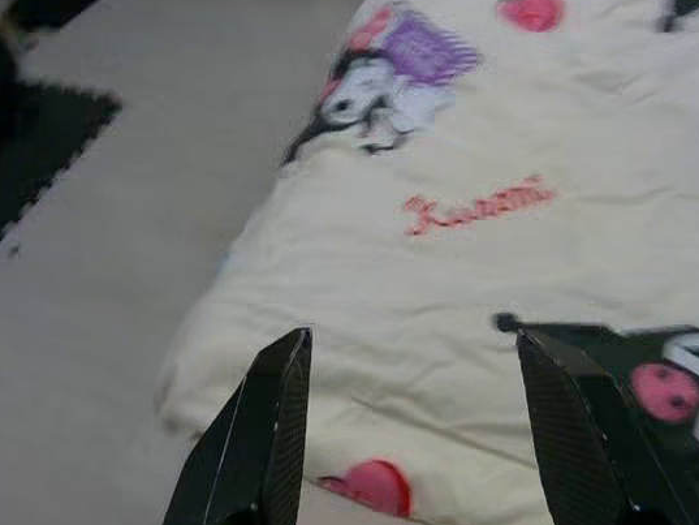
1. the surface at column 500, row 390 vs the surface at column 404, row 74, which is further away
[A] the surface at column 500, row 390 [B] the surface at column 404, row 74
[B] the surface at column 404, row 74
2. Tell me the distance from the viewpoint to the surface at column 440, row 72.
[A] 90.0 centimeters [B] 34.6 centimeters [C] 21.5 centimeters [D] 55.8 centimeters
[D] 55.8 centimeters
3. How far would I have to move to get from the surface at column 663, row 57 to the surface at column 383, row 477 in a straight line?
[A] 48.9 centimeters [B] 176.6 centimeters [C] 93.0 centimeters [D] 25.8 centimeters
[A] 48.9 centimeters
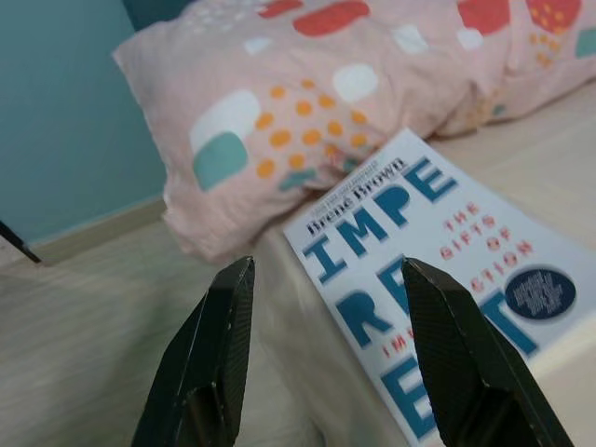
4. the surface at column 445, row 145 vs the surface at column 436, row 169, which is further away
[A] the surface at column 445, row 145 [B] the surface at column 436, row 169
[A] the surface at column 445, row 145
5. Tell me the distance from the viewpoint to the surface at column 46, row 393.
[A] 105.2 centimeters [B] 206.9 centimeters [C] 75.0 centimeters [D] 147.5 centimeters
[C] 75.0 centimeters
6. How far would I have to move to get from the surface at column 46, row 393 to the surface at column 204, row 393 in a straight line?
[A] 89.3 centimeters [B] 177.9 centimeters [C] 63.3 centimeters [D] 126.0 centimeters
[A] 89.3 centimeters
